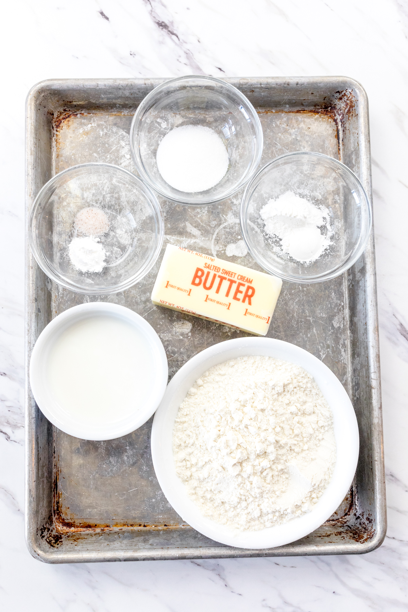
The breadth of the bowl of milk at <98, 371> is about 9 cm.
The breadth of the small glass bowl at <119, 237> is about 9 cm.
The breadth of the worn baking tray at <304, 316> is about 25 cm.
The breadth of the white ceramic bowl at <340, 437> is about 14 cm.
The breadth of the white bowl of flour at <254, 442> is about 14 cm.
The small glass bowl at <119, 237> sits 36 cm from the camera.
